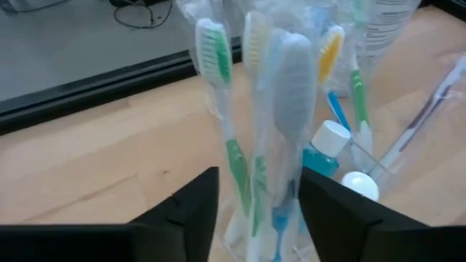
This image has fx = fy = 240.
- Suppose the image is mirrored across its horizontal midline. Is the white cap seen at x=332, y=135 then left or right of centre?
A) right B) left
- A
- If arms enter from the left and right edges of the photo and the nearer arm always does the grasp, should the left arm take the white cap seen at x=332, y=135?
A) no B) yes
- A
